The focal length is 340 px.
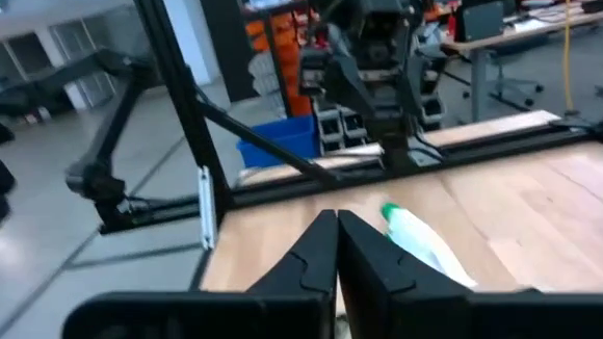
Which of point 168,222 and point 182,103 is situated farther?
point 168,222

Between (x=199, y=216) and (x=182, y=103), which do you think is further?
(x=199, y=216)

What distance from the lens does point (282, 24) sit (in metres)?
2.619

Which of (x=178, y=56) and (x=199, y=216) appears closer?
(x=178, y=56)

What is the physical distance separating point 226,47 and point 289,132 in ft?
7.922

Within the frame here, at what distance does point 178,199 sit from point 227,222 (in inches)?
6.75

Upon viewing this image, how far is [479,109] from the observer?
264.1 cm

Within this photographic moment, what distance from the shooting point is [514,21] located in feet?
7.682

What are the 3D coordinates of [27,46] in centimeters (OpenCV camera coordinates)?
(-384.5, -172.9, 459.5)

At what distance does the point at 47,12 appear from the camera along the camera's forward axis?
14.682ft

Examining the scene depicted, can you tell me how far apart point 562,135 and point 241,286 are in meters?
0.657

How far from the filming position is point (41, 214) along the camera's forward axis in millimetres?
3327

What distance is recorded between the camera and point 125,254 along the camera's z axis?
7.765 ft

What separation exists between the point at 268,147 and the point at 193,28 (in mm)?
4929

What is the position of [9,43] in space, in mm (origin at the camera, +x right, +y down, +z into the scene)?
(-4031, -1746, 4528)

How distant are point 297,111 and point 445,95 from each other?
1785 mm

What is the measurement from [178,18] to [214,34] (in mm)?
863

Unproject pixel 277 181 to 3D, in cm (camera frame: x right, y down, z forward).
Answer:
(-5.4, 2.6, 73.7)

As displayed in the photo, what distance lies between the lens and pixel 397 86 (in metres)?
0.398

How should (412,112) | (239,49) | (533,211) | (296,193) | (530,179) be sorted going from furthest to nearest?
(239,49) → (296,193) → (530,179) → (533,211) → (412,112)

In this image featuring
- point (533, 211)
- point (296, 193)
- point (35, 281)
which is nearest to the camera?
point (533, 211)

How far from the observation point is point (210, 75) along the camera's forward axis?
5.100 meters

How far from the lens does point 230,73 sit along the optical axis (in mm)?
4623
